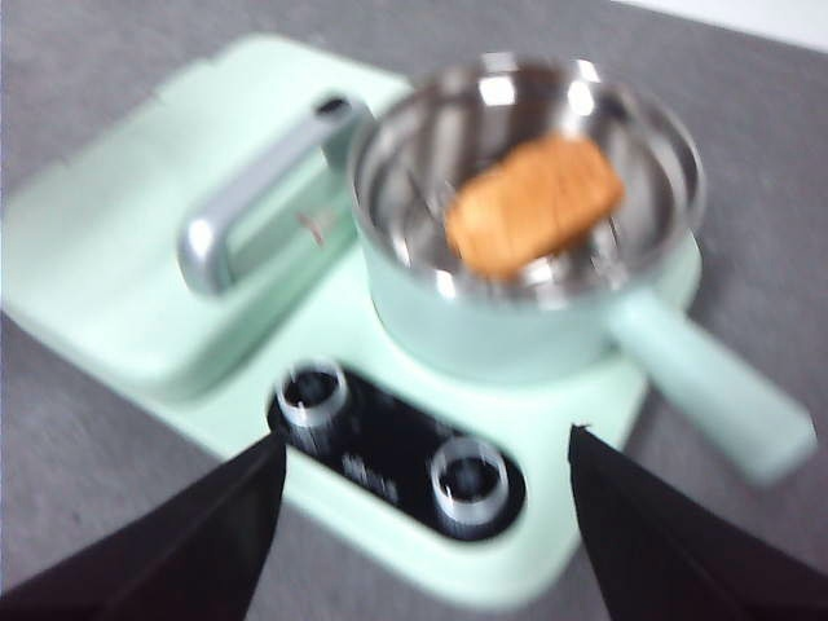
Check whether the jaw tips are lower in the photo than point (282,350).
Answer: Yes.
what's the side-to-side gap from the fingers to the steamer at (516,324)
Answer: 3.7cm to the right.
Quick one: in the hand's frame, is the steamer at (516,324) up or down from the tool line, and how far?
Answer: 2.1cm down.
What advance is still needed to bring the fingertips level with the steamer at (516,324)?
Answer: 11.7cm.
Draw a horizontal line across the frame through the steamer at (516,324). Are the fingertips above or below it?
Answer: Below.
